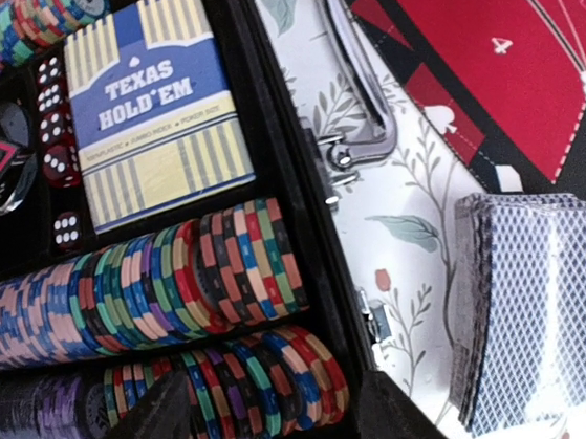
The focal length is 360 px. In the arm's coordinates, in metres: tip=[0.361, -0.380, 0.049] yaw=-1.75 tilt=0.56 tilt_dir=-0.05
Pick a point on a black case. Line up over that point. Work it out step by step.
Black case: pixel (12, 246)
Going straight down, the gripper lands at: (277, 377)
Offset right in the picture ≈ -0.131 m
Offset up in the picture ≈ 0.039 m
Picture right, in the arm's axes = (cos(yaw), sin(yaw)) = (cos(-1.75), sin(-1.75)) = (-0.178, -0.984)
Picture up, in the arm's axes = (-sin(yaw), cos(yaw)) = (0.984, -0.178)
Move = offset right × picture right + offset up × picture up = -0.131 × (-0.178, -0.984) + 0.039 × (0.984, -0.178) = (0.062, 0.122) m
Goal = tip + move = (0.361, -0.380) + (0.062, 0.122) = (0.423, -0.258) m
Length of the move = √(0.062² + 0.122²) = 0.137 m
Already lined up (within 0.02 m)? 0.137 ≥ 0.02, so no
